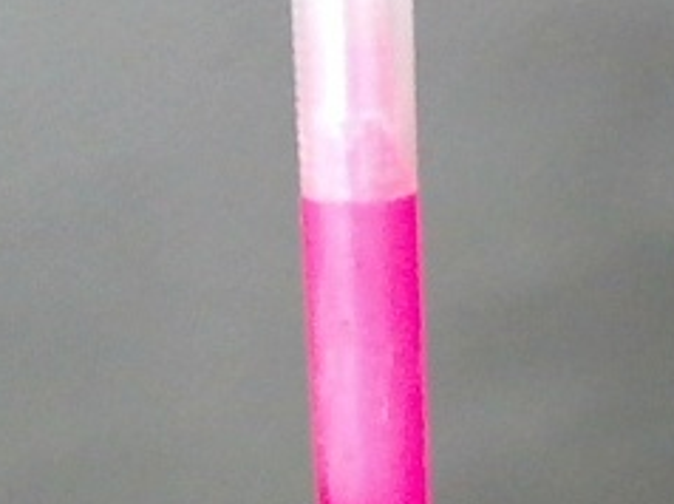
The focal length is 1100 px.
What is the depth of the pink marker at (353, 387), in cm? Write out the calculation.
Real size ≈ 1.5 cm
Endpoints: (308, 389), (424, 384)
Size in pixels = √((424 − 308)² + (389 − 384)²) = 116 px
Depth = focal length × real size / size in pixels = 1100 × 1.5 / 116 = 14.2 cm
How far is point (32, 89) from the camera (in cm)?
33.4
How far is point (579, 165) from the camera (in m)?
0.34
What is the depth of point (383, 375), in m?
0.14
